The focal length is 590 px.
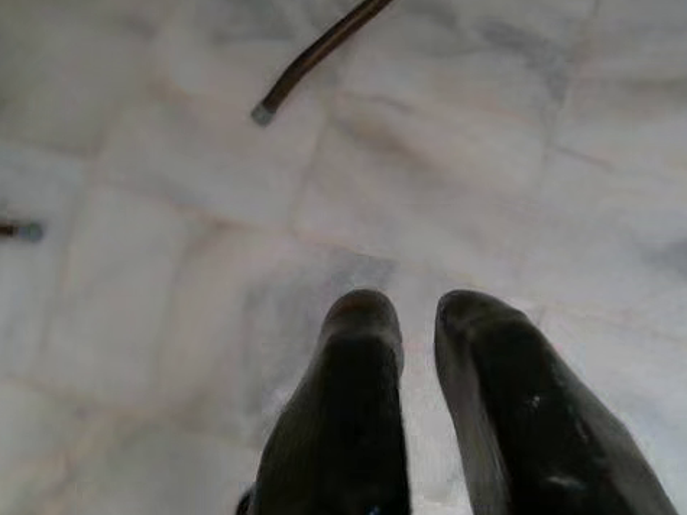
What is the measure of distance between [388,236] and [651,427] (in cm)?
37.1

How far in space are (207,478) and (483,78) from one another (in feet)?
2.023

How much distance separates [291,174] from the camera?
30.36 inches

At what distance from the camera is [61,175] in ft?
2.698

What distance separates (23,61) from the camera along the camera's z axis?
0.873m

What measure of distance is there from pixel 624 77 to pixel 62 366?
821 millimetres

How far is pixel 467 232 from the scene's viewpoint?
0.721 meters

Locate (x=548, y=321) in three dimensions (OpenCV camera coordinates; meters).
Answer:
(0.241, 0.076, 0.679)

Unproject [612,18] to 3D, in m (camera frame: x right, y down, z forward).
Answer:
(0.380, -0.338, 0.820)

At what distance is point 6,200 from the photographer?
2.691ft

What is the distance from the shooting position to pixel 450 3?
0.840m

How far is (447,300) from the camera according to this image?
0.101 meters

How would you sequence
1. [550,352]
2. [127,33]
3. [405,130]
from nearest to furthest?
[550,352] < [405,130] < [127,33]

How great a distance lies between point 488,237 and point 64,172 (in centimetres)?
58.5

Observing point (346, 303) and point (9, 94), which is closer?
point (346, 303)

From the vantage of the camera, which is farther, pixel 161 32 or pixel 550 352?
pixel 161 32

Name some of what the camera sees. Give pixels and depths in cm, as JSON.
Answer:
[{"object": "tiled floor", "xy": [109, 287], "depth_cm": 74.9}]

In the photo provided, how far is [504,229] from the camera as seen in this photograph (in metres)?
0.718
